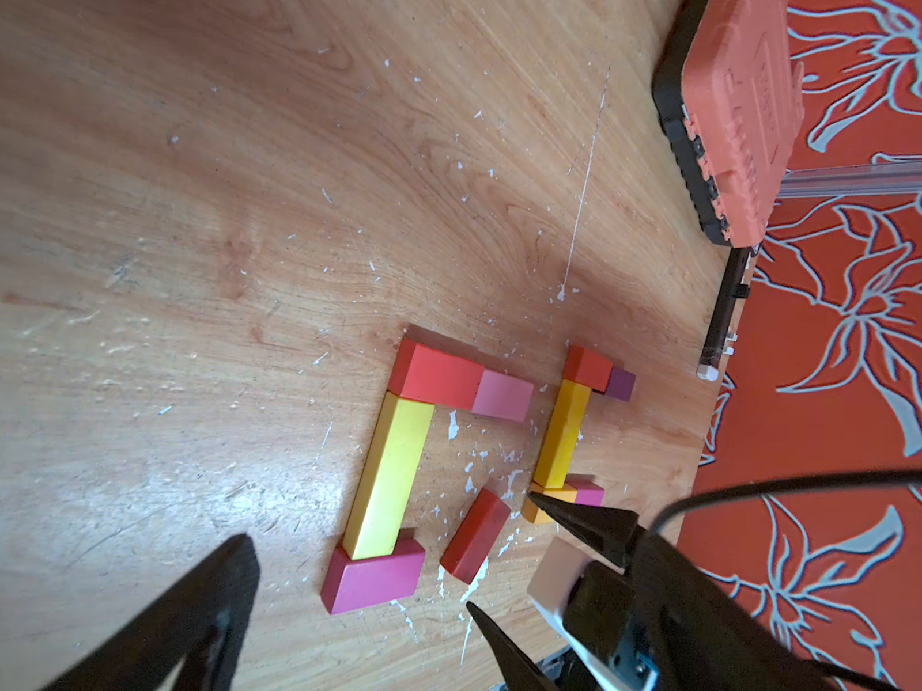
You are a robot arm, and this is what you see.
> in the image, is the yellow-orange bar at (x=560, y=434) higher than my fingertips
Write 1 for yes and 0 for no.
1
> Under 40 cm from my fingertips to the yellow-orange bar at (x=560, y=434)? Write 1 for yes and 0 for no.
1
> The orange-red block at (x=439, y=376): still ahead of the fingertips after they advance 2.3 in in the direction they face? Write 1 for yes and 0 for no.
1
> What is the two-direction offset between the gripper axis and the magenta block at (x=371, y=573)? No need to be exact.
left 4 cm, down 13 cm
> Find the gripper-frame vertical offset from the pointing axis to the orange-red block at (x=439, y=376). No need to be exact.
down 4 cm
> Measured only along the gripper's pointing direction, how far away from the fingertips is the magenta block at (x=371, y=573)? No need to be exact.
roughly 8 cm
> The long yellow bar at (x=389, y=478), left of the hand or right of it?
left
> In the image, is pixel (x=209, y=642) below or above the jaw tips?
below
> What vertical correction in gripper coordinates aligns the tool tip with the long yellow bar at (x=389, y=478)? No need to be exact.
down 8 cm
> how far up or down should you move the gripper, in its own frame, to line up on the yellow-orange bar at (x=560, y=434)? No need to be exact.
down 14 cm
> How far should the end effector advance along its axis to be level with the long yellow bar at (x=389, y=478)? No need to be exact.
roughly 10 cm
